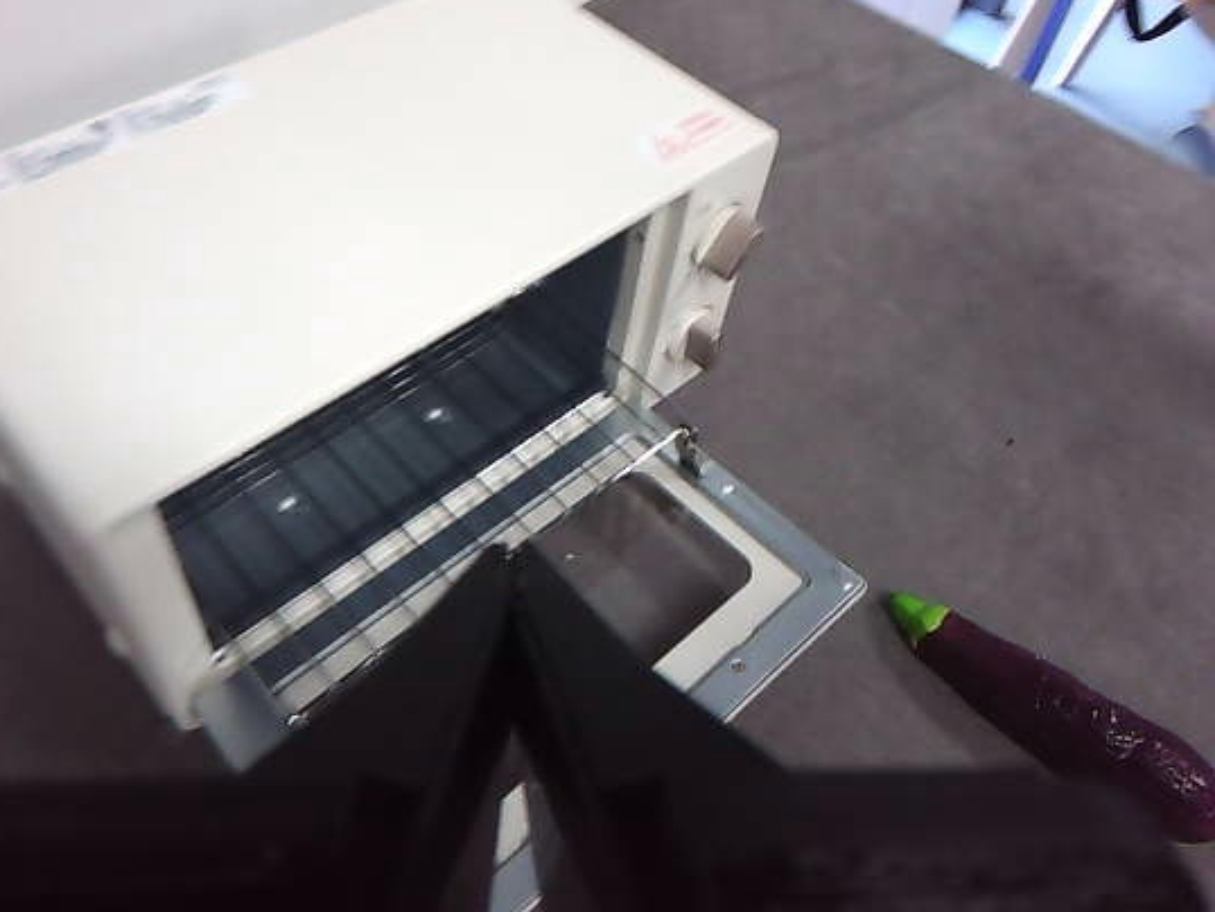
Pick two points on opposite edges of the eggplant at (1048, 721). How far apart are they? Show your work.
Actual size ≈ 4.2 cm
Edge pixels: (1031, 752), (1074, 678)
Size in pixels = √((1074 - 1031)² + (752 - 678)²) = 86 px
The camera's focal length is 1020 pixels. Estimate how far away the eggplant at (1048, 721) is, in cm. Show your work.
Depth = focal length · actual size / size in pixels = 1020 · 4.2 / 86 = 49.8 cm
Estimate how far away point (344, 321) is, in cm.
40.3
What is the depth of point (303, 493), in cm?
56.4
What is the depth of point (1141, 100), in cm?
223.6
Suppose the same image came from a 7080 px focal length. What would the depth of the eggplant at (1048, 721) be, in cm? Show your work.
Depth = focal length · actual size / size in pixels = 7080 · 4.2 / 86 = 345.8 cm
